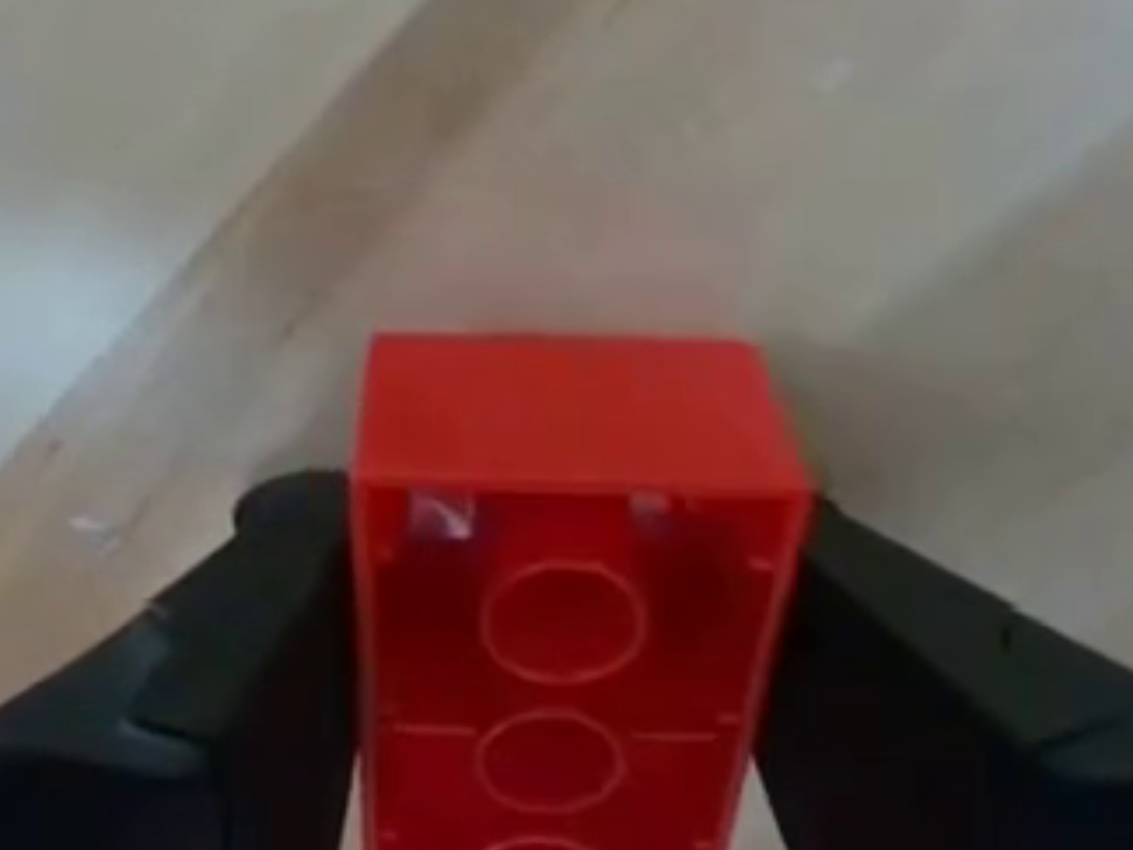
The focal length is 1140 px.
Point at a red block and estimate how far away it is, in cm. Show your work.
Pixel: (578, 515)
Edges: (358, 634), (774, 634)
Span in pixels = 774 - 358 = 416 px
True span ≈ 3.2 cm
Distance = focal length · true span / span in pixels = 1140 · 3.2 / 416 = 8.8 cm
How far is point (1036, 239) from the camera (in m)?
0.090
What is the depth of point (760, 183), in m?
0.089
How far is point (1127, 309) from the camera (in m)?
0.093
